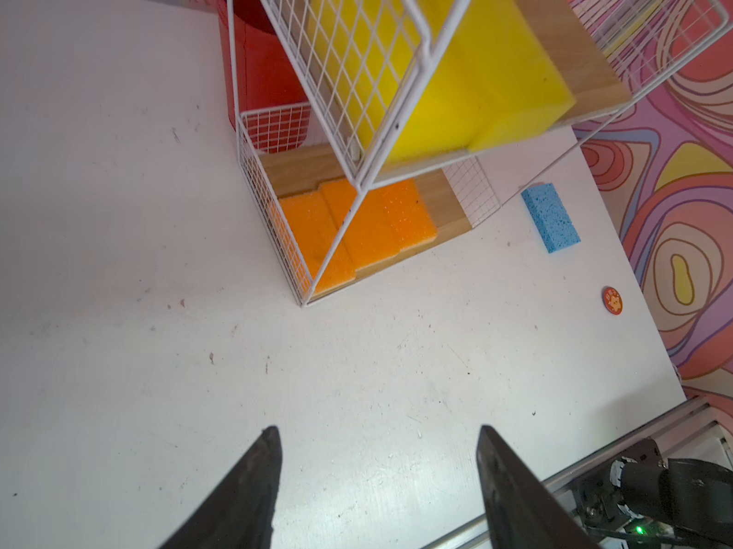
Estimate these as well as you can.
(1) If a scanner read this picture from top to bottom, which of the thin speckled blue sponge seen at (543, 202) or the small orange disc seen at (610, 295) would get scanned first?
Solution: the thin speckled blue sponge
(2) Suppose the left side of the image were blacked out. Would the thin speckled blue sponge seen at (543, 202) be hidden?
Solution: no
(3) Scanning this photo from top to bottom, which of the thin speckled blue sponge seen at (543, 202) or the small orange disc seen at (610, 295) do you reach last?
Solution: the small orange disc
